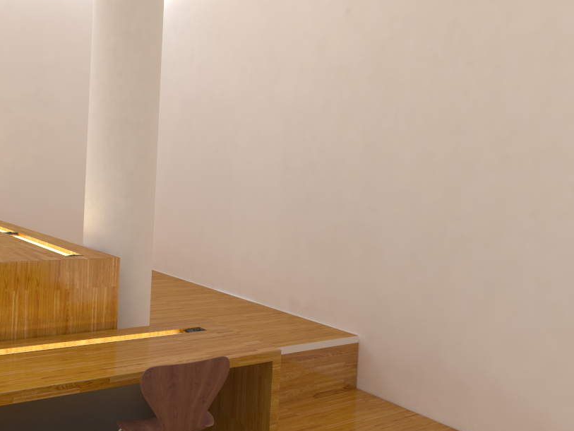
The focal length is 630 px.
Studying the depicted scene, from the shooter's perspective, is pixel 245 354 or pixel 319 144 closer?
pixel 245 354

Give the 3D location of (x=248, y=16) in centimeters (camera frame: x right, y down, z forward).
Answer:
(-36, -182, 571)

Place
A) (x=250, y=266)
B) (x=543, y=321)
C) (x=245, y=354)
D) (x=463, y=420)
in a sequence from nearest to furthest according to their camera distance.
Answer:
(x=245, y=354) < (x=543, y=321) < (x=463, y=420) < (x=250, y=266)

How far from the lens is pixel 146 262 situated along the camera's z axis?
3987mm

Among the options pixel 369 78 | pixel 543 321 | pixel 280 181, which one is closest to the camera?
pixel 543 321

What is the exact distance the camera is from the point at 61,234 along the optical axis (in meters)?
6.83

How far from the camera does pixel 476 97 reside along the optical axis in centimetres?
367

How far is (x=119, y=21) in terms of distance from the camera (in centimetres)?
378

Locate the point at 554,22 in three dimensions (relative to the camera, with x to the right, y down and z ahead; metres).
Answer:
(1.43, -1.03, 3.26)

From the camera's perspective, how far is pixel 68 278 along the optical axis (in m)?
3.25

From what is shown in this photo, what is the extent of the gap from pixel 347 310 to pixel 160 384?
2.31m

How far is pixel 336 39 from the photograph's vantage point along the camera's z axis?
471 cm

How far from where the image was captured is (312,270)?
193 inches

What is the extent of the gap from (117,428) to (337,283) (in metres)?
1.90

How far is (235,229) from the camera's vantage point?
584 centimetres

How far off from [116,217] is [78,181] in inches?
130

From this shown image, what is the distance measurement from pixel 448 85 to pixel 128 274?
2.30m

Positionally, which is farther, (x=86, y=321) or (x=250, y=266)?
(x=250, y=266)

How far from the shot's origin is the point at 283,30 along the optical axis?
17.3 ft

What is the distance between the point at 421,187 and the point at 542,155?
871 millimetres

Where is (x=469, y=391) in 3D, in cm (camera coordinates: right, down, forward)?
(108, 104, 369)

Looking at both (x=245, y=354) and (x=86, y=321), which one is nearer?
(x=245, y=354)

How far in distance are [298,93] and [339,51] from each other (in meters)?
0.56
